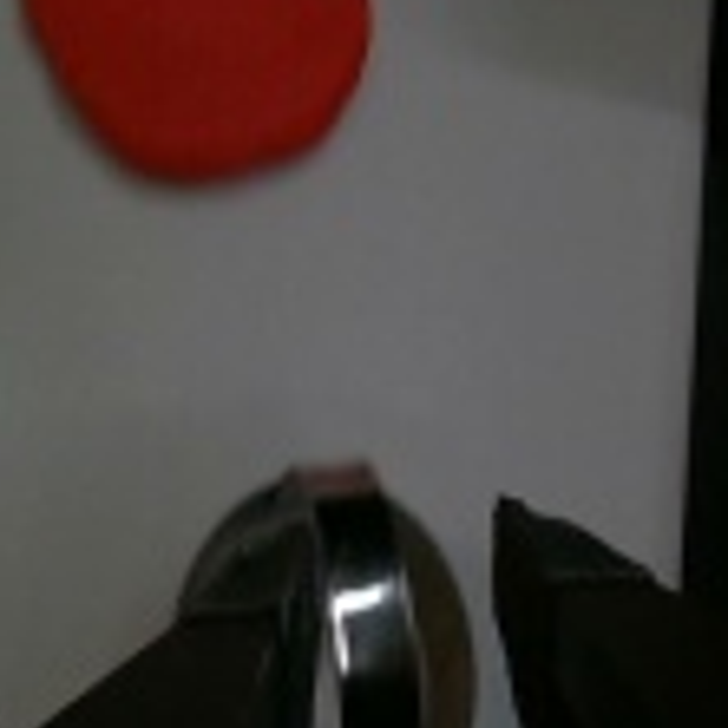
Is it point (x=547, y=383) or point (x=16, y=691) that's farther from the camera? Point (x=547, y=383) sits farther back.
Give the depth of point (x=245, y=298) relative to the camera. I'd say 0.22 meters.
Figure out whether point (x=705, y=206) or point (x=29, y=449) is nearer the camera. The closer one is point (x=29, y=449).
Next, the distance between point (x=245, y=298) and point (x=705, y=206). 0.11 meters
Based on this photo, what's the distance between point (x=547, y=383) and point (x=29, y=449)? They're about 0.11 meters apart.
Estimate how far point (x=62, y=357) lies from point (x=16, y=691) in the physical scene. Close to 0.05 meters.
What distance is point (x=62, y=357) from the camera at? 0.21 meters, roughly.
